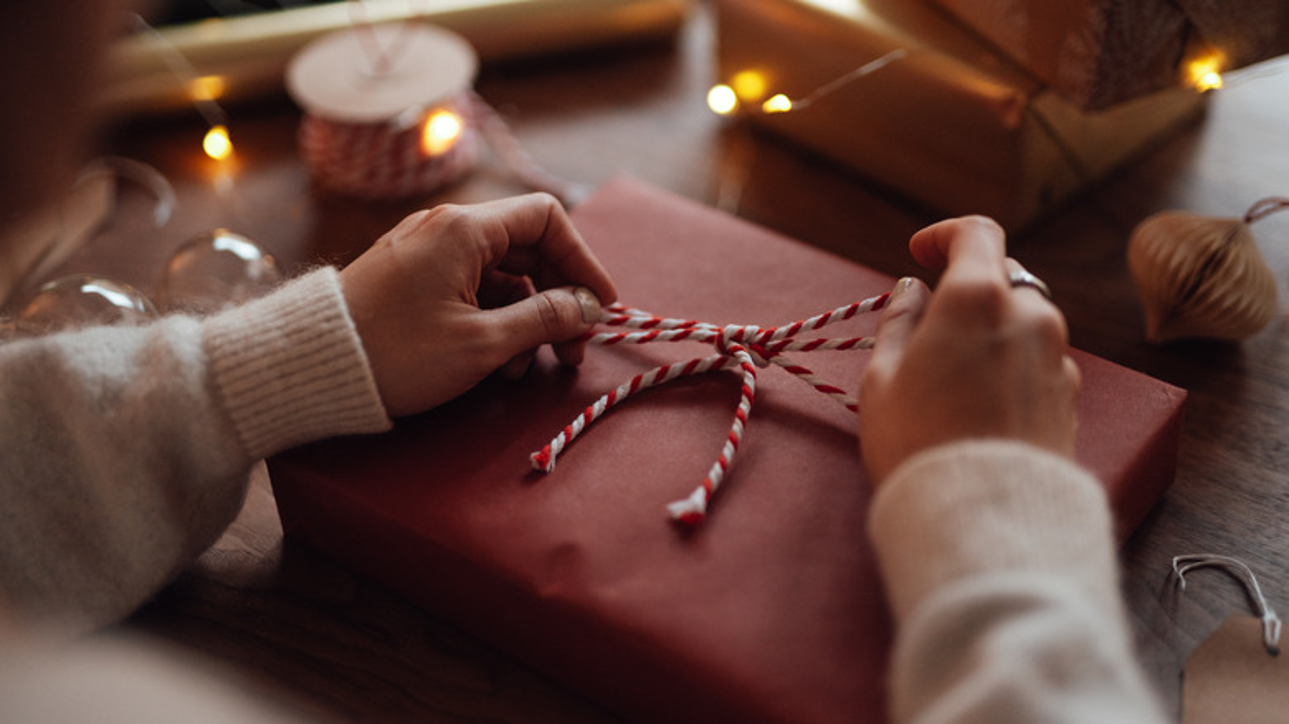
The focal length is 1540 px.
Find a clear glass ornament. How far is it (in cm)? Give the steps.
Pixel: (83, 304)
Endpoints: (19, 313), (149, 300)
Size in pixels = √((149 - 19)² + (313 - 300)²) = 131 px
Real size ≈ 5.5 cm
Depth = focal length × real size / size in pixels = 1540 × 5.5 / 131 = 64.7 cm
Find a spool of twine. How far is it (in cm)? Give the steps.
Pixel: (387, 109)
Endpoints: (291, 96), (476, 116)
Size in pixels = √((476 - 291)² + (116 - 96)²) = 186 px
Real size ≈ 9.2 cm
Depth = focal length × real size / size in pixels = 1540 × 9.2 / 186 = 76.2 cm
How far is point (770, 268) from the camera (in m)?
0.643
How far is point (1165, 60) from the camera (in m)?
0.646
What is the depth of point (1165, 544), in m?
0.567
